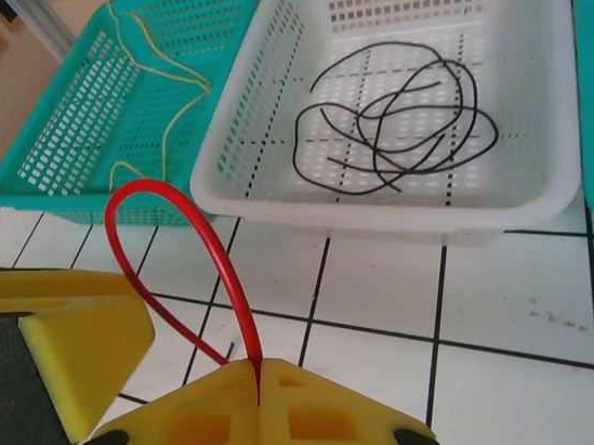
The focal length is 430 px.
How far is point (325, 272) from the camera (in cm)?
38.4
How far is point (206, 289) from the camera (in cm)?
42.1
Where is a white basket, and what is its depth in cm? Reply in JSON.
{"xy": [499, 18], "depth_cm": 43.4}
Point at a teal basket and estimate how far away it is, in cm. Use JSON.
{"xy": [104, 110], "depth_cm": 59.0}
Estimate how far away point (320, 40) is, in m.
0.522
